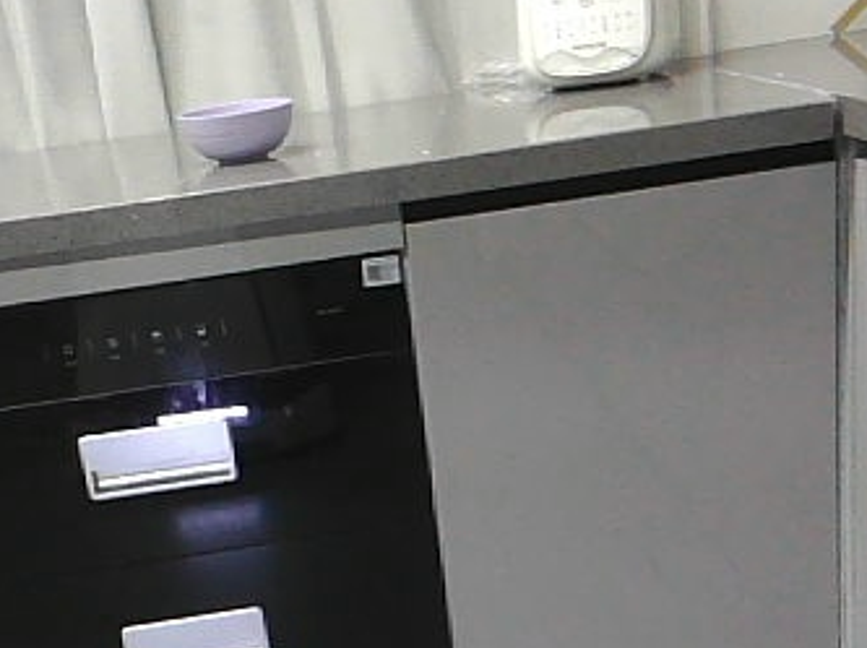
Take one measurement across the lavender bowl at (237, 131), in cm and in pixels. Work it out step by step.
Actual size ≈ 11.9 cm
Edge pixels: (185, 139), (291, 124)
Size in pixels = sqrt((291 - 185)^2 + (139 - 124)^2) = 107 px
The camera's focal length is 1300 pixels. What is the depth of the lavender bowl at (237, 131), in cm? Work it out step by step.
Depth = focal length * actual size / size in pixels = 1300 * 11.9 / 107 = 144.6 cm
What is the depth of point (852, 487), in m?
1.448
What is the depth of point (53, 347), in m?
1.369
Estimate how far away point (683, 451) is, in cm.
145.6
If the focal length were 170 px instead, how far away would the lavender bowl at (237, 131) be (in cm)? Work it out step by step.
Depth = focal length * actual size / size in pixels = 170 * 11.9 / 107 = 18.9 cm
